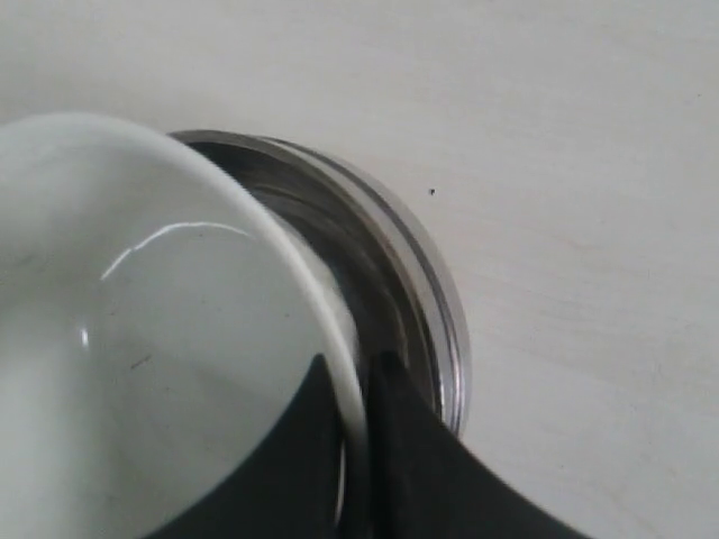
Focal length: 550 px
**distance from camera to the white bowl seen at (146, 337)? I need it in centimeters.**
The camera is 16.1 cm from the white bowl seen at (146, 337).

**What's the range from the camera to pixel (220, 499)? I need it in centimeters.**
Maybe 6.7 cm.

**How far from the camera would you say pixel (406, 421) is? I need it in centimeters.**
That's 8.7 cm.

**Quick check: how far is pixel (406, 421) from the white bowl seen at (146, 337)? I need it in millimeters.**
It comes to 101 mm.

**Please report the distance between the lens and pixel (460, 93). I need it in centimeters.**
Its depth is about 20.6 cm.

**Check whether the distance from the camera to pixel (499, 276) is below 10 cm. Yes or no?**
No

